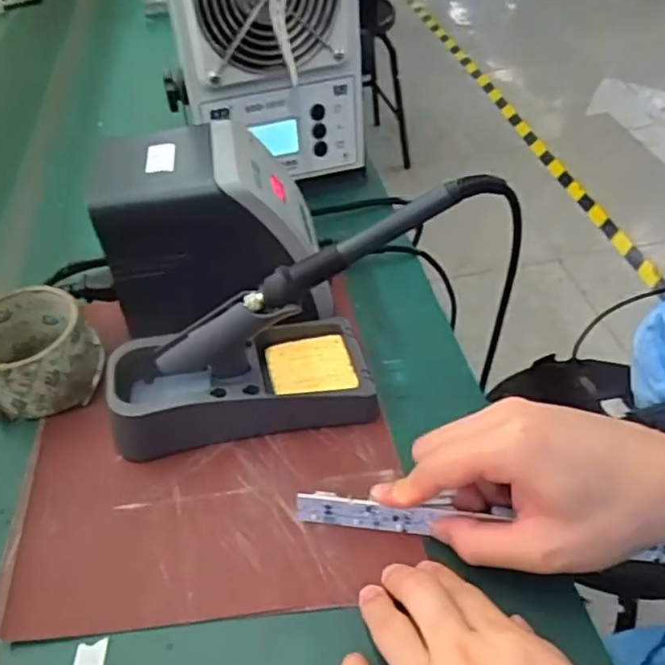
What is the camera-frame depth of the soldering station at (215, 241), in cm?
45.8
